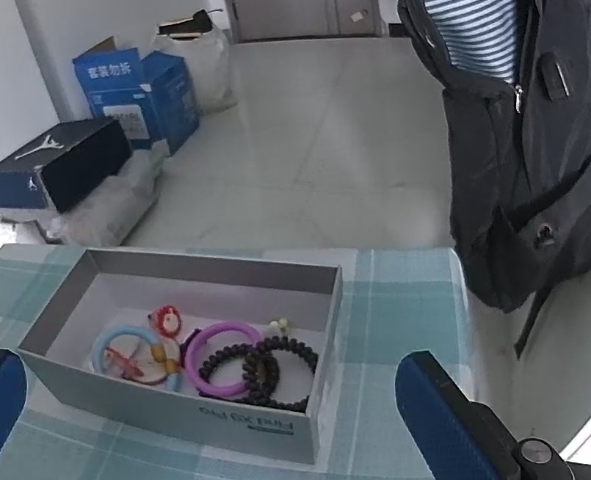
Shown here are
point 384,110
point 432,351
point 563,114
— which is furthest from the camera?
point 384,110

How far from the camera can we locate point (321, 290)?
0.27m

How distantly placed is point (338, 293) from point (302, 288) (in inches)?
1.35

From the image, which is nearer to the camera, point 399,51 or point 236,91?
point 236,91

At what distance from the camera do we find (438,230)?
1.02 m

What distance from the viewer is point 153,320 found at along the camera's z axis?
0.983 feet

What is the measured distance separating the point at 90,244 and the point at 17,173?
0.826 ft

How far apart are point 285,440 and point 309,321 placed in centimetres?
9.5

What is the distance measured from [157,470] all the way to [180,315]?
11.9cm

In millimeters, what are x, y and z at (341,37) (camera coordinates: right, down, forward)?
(280, -1091, 2287)

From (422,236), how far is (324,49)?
56.60 inches

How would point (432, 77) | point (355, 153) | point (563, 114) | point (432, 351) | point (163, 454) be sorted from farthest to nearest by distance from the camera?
point (432, 77) > point (355, 153) > point (563, 114) > point (432, 351) > point (163, 454)

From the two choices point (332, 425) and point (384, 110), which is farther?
point (384, 110)

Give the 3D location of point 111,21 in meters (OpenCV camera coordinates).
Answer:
(-0.668, -0.833, 1.468)

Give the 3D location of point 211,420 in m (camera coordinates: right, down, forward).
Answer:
(-0.040, 0.092, 0.216)

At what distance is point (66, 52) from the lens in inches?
49.88

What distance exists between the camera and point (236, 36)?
2400 mm

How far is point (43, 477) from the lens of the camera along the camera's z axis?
22.7 centimetres

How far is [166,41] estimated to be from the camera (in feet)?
4.60

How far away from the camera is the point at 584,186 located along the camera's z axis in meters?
0.35

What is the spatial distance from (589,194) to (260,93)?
1.56 m

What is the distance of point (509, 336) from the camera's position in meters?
0.73

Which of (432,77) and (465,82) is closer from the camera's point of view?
(465,82)
